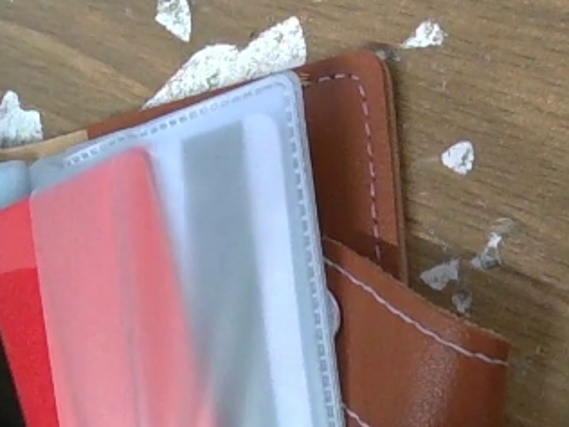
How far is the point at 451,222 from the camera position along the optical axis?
3.73 inches

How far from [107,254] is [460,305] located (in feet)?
0.178

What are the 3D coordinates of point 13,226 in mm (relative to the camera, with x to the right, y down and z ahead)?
(-45, 2, 123)

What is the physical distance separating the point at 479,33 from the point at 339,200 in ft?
0.096

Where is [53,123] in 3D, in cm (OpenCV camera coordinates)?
(-4.4, -1.7, 14.2)

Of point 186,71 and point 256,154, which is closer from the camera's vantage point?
point 256,154

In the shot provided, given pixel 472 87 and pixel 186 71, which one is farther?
pixel 186 71

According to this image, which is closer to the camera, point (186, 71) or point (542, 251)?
point (542, 251)

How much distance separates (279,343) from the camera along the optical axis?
0.094 metres

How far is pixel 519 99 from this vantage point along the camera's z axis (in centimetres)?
9.1

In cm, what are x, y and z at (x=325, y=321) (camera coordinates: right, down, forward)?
(0.5, 1.4, 9.1)

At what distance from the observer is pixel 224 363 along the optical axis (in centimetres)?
9.8

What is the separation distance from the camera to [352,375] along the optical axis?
0.089m

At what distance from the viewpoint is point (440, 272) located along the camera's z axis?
0.095m

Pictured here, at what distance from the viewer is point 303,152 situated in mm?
94

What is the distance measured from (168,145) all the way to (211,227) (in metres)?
0.014

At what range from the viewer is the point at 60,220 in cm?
11.8

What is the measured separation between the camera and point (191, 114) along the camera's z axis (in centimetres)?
10.5

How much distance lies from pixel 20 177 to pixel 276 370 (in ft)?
0.215

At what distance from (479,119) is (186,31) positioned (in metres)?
0.055

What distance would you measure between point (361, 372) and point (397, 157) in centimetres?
3.0
